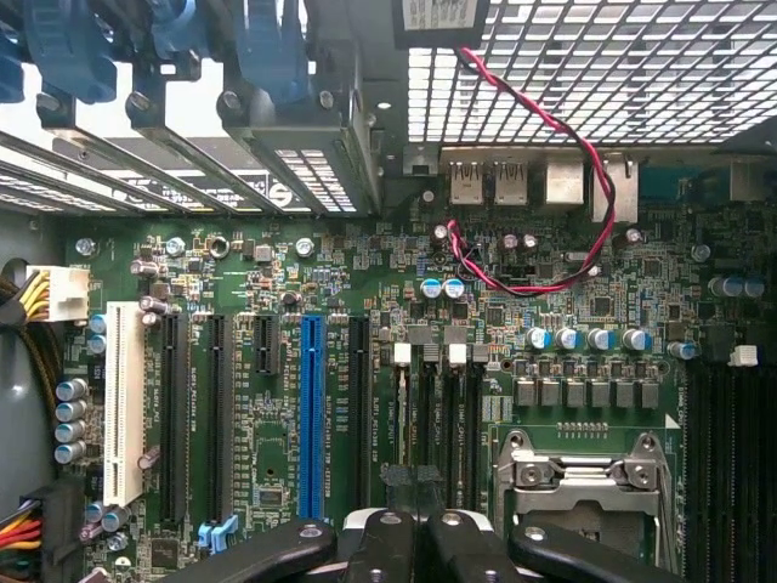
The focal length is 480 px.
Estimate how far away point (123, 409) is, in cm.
20.1
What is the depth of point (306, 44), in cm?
9.5
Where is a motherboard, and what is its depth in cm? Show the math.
Location: (313, 369)
Endpoints: (85, 391), (686, 381)
Span in the image = sqrt((686 - 85)**2 + (391 - 381)**2) = 601 px
Real span ~ 26.5 cm
Depth = focal length * real span / span in the image = 480 * 26.5 / 601 = 21.2 cm
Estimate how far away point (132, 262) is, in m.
0.203
